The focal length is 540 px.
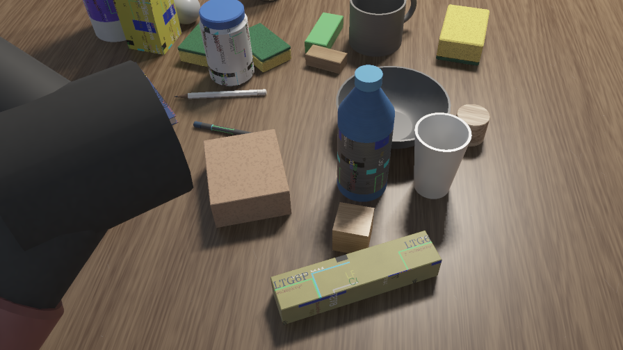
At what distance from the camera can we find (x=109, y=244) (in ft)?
2.189

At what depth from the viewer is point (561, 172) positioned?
2.369 feet

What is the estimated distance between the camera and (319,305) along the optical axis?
584 millimetres

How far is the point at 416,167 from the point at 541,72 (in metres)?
0.335

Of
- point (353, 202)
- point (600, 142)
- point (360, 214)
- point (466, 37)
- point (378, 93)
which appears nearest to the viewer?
point (378, 93)

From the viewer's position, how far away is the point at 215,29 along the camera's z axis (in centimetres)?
78.0

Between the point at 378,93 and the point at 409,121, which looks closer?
the point at 378,93

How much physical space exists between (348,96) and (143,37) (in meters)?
0.454

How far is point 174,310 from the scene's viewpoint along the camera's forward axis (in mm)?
605

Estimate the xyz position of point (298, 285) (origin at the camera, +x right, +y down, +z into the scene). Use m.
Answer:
(-0.014, 0.119, 0.582)

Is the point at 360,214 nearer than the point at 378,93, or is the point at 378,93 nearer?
the point at 378,93

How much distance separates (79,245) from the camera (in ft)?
0.854

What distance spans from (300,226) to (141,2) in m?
0.454

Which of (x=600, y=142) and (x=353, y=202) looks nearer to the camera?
(x=353, y=202)

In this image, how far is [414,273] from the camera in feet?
1.974

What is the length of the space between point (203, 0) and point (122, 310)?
64.2cm

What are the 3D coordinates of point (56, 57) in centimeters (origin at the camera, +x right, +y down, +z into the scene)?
(-43.4, -20.1, 92.4)

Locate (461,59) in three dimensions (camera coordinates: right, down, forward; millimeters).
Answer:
(241, -186, 875)

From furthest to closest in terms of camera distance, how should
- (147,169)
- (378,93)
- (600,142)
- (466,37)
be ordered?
(466,37) → (600,142) → (378,93) → (147,169)

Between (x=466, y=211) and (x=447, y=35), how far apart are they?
324 mm

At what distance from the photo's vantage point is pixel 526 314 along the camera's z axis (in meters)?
0.590

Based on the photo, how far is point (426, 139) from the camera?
2.240ft

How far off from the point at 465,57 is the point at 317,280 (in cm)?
48.0
